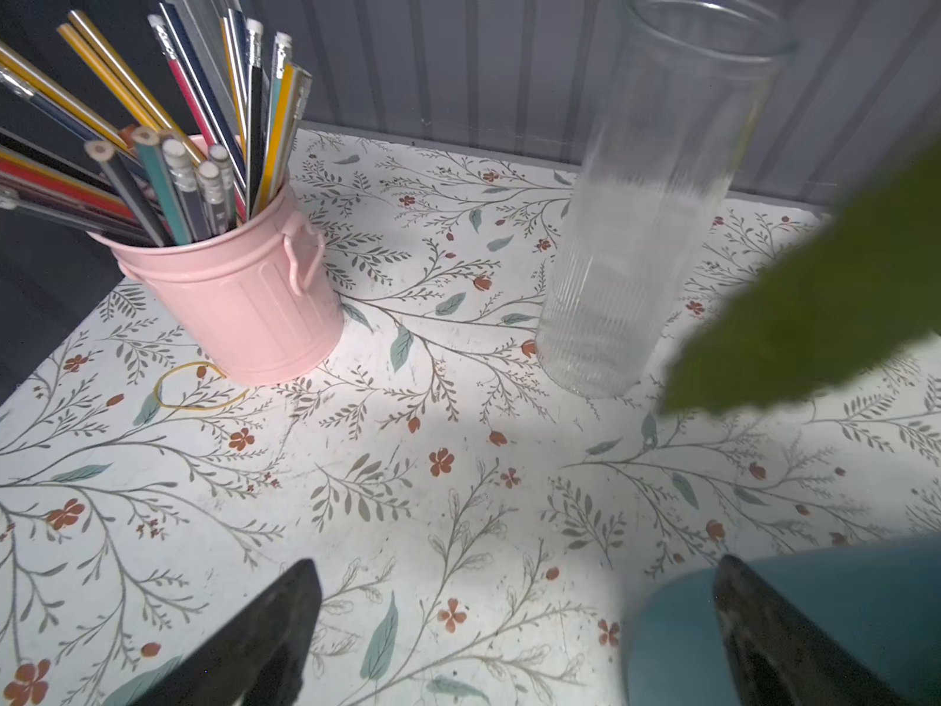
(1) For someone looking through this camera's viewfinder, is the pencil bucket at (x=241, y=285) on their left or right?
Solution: left
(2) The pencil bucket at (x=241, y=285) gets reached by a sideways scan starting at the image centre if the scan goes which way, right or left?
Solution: left
